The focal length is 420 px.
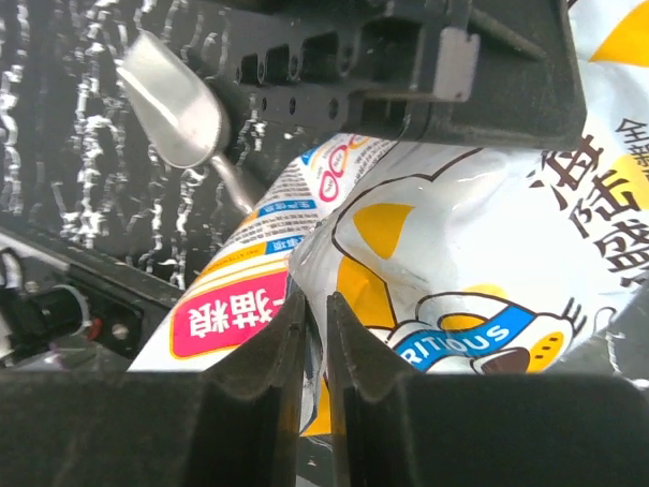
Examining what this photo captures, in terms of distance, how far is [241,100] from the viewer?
41.0 centimetres

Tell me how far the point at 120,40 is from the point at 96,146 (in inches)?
4.71

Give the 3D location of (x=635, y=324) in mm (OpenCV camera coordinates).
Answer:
(249, 65, 335)

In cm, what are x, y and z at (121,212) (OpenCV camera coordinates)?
(-23.5, -3.5, 48.2)

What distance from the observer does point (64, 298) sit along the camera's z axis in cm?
49.1

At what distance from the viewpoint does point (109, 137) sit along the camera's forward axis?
1.540ft

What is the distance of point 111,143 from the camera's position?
0.47 m

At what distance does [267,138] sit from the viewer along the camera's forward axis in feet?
1.34

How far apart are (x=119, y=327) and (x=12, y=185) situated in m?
0.24

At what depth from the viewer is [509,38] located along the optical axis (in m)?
0.10

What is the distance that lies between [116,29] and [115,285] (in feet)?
0.94

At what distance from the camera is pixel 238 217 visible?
17.10 inches

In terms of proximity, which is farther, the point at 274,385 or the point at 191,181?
the point at 191,181

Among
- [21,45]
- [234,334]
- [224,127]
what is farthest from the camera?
[21,45]

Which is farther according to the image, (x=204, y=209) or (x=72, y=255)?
(x=72, y=255)

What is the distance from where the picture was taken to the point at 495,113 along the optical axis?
10.7 centimetres

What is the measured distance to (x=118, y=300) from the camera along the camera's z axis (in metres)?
0.50

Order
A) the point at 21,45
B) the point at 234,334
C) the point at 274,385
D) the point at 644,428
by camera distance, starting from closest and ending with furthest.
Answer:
the point at 644,428 → the point at 274,385 → the point at 234,334 → the point at 21,45

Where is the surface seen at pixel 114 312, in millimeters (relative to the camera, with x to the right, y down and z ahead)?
(-256, 84, 505)

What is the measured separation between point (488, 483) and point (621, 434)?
0.01m

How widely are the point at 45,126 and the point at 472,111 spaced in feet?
1.81
